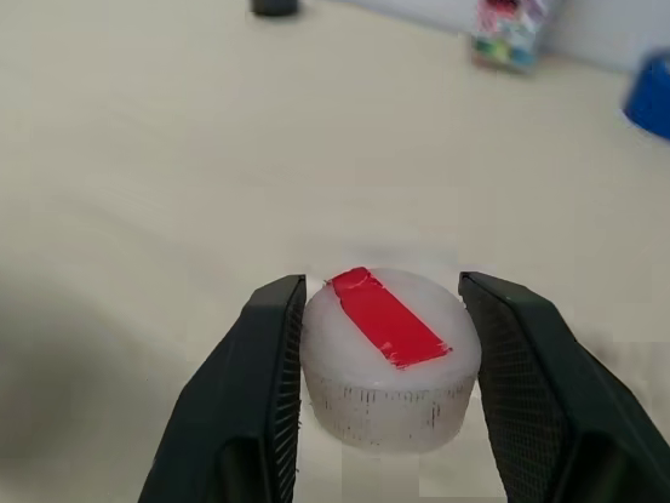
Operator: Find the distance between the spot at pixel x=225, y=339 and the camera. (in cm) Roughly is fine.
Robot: Depth: 7 centimeters.
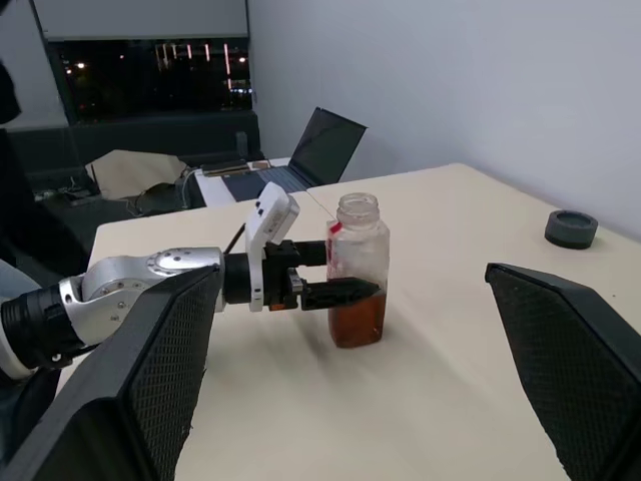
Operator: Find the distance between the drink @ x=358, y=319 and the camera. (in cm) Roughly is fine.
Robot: Depth: 38 centimeters.
